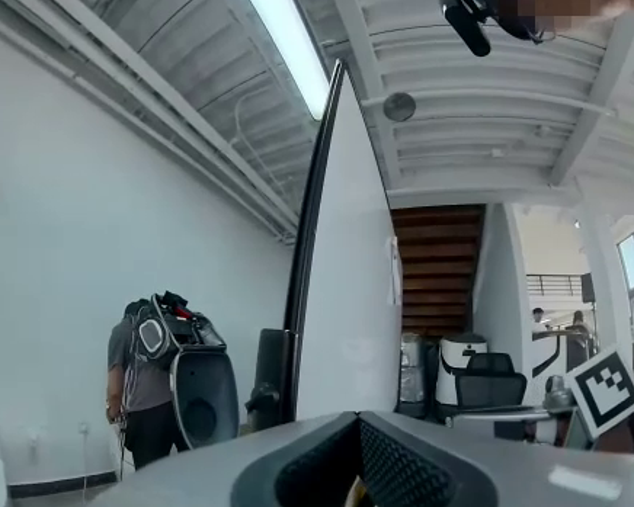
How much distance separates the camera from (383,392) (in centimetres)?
62.6

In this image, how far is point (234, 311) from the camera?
2.54 metres

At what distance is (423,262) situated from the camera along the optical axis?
9.366 feet

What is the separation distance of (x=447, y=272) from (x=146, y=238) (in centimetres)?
344.9

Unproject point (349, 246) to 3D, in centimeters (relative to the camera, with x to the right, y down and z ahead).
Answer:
(5.5, -1.3, 37.4)

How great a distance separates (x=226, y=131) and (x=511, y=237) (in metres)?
3.02

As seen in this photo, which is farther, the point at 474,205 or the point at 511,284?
the point at 474,205

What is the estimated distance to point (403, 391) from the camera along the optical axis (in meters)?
1.98

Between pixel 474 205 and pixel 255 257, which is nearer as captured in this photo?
pixel 474 205

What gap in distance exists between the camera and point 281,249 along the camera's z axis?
3.62 meters

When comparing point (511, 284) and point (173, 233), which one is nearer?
point (511, 284)

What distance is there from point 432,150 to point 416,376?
7.812 feet

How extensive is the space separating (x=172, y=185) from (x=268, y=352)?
2495mm

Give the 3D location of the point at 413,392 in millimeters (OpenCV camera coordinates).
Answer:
(1041, 1506, 1924)

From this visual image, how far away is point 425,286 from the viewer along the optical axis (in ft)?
9.56

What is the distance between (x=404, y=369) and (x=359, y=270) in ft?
7.43

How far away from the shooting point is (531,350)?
3.806 ft

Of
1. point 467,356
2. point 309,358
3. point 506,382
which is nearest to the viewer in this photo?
point 309,358

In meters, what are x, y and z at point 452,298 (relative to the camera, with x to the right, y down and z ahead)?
(2.010, 0.612, 2.826)

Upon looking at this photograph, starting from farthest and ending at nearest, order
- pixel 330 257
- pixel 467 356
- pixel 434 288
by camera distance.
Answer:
1. pixel 434 288
2. pixel 467 356
3. pixel 330 257

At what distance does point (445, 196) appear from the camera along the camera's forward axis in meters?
2.03

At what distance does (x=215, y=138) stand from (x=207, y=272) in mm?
1322

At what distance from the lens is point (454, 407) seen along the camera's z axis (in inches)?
63.62
